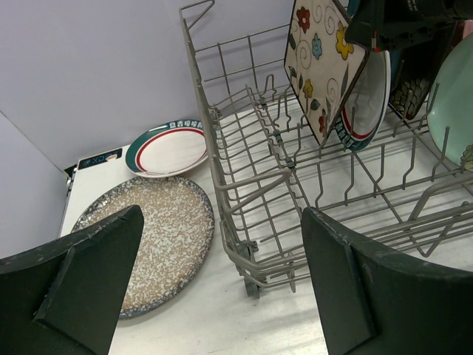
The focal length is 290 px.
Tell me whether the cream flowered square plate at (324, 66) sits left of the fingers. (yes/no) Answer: No.
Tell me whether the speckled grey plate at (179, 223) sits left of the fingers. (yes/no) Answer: Yes.
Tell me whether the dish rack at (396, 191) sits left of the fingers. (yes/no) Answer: No.
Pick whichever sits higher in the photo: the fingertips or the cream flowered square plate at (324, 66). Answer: The cream flowered square plate at (324, 66).
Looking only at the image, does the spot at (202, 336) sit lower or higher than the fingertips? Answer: Lower.
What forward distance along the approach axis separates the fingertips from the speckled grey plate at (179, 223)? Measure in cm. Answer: About 18 centimeters.
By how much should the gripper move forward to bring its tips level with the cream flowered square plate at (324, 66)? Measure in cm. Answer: About 34 centimeters.
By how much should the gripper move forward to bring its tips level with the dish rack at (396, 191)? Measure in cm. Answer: About 19 centimeters.
